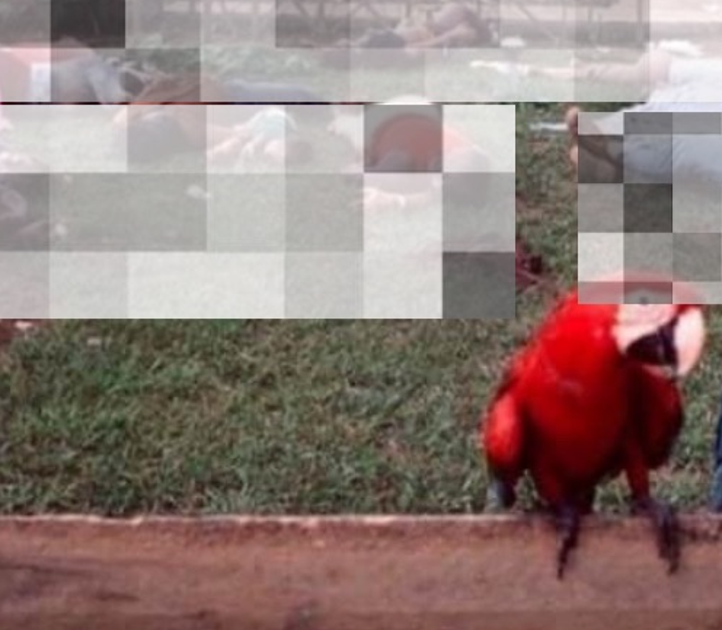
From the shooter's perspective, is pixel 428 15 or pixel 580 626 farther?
pixel 428 15

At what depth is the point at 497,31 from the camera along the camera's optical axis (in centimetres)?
1217

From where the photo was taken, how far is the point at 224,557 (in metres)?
1.56

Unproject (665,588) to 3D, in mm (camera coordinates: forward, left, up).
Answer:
(1623, -351, -315)

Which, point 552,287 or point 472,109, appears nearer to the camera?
point 552,287

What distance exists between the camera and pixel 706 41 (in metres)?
9.25

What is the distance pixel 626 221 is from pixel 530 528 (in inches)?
176

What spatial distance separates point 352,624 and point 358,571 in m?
0.07

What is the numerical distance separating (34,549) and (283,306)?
11.2 feet

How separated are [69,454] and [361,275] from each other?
179cm

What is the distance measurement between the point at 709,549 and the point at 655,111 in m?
5.21

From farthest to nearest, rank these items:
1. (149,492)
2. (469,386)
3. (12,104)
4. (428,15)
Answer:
(428,15), (12,104), (469,386), (149,492)

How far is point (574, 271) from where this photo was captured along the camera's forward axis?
523 centimetres

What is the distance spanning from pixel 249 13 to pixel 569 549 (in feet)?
31.2

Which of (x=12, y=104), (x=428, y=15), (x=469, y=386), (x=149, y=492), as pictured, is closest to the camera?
(x=149, y=492)

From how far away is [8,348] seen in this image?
14.7ft

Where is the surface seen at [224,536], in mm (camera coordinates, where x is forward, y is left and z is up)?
(1564, 150, -244)

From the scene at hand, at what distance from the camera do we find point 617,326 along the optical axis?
170 cm

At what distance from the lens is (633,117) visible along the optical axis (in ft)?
21.6

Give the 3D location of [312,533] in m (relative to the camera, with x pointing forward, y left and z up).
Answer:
(1.57, 0.05, -0.24)

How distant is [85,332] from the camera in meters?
4.63

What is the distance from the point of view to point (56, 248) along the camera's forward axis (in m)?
5.39
